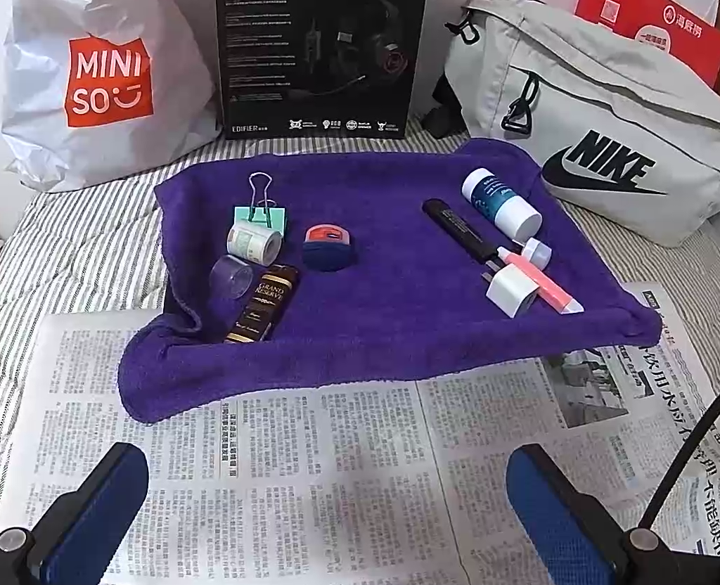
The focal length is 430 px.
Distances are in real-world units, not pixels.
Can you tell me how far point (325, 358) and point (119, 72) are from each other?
301mm

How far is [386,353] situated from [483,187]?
0.671 feet

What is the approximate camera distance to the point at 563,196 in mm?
433

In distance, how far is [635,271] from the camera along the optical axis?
0.382m

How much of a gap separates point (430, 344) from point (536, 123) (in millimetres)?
284

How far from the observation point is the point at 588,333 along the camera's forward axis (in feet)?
0.949

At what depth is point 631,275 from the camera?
1.227 feet

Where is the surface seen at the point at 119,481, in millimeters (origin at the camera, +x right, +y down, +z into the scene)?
(-56, 44, 82)

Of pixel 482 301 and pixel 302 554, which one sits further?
pixel 482 301

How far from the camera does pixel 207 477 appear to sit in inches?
8.41

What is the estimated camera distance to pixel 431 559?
19.2cm

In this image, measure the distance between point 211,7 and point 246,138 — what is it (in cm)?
16.1

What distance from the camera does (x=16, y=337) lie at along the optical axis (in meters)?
0.259

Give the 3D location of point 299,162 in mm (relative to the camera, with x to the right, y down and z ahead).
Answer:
(-53, -118, 375)

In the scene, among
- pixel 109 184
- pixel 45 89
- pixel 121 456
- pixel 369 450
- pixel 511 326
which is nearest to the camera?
pixel 121 456

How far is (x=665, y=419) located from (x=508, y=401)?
141 mm

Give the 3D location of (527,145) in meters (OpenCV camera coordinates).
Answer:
(0.177, -0.155, 0.411)

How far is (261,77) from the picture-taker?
0.411 meters

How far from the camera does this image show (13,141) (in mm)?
333

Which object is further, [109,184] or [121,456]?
[109,184]

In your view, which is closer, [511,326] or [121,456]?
[121,456]

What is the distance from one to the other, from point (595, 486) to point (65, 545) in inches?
10.89

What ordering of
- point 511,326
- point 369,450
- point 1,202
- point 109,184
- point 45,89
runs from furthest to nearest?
point 1,202, point 109,184, point 45,89, point 511,326, point 369,450
